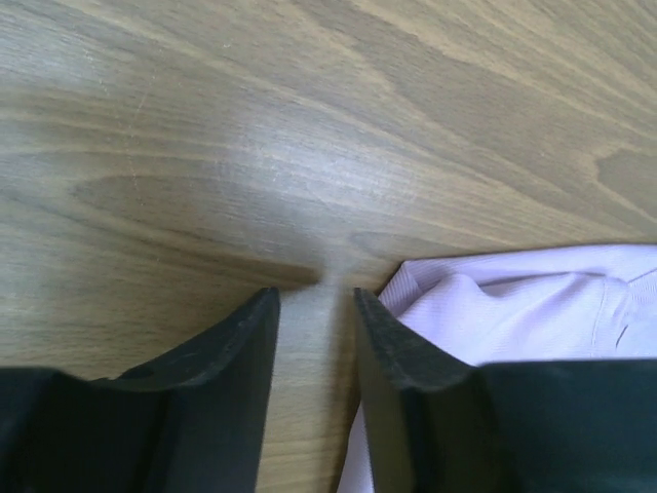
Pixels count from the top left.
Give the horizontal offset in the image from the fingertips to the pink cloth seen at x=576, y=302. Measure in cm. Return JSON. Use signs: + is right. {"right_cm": 14.1}
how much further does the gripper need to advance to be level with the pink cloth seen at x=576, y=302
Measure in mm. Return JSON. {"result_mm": 35}
